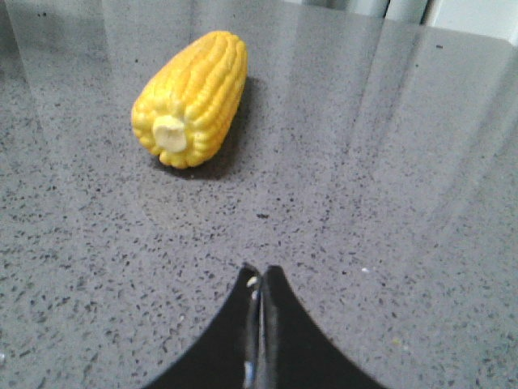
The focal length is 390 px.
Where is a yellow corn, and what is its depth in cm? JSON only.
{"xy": [184, 109], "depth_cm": 20.1}
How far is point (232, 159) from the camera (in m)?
0.24
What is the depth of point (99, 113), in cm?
26.7
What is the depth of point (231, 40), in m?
0.29
